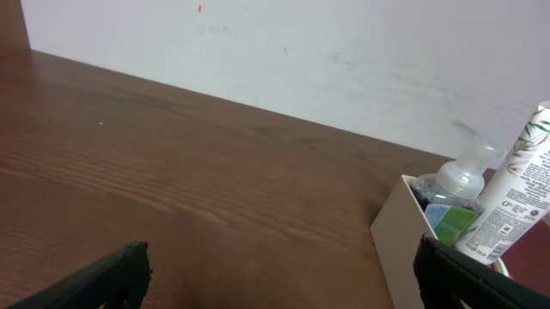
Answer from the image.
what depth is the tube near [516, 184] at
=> Approximately 0.282 meters
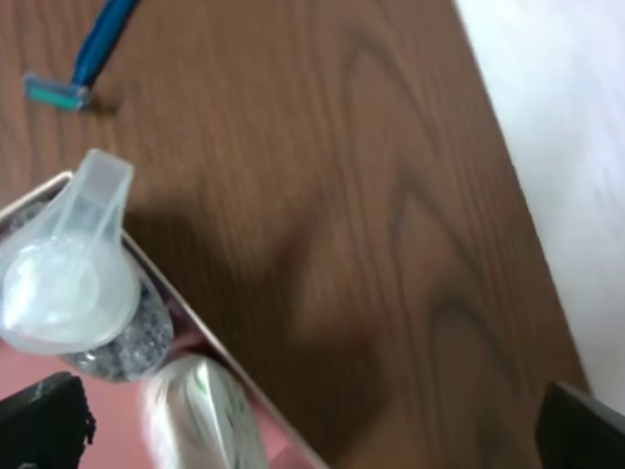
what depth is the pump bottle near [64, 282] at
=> Approximately 0.162 meters
